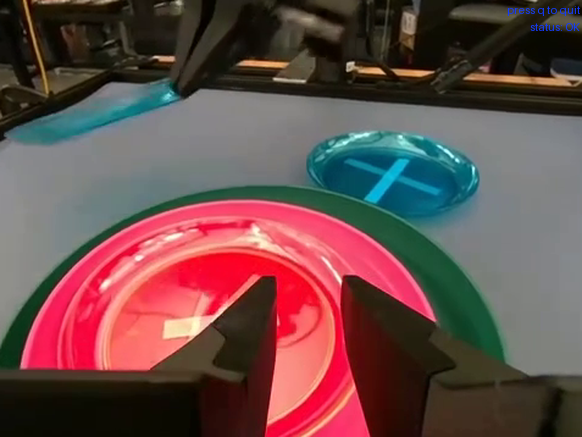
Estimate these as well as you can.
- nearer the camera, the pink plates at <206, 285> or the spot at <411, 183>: pink plates at <206, 285>
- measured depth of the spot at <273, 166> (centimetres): 41
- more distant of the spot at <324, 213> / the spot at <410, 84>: spot at <410, 84>
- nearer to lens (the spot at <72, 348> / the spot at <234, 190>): spot at <72, 348>
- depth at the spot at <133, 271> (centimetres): 22
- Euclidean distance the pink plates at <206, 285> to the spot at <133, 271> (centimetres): 4
